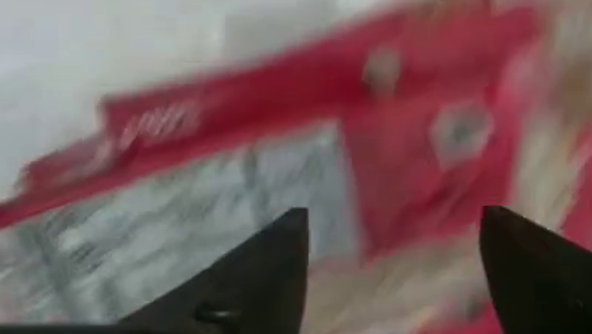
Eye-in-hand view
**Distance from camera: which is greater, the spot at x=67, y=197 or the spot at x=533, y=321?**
The spot at x=67, y=197.

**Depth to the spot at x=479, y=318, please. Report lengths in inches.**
7.0 inches.

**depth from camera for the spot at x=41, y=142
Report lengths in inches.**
6.3 inches.

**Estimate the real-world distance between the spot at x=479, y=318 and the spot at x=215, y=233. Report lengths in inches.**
4.0 inches.

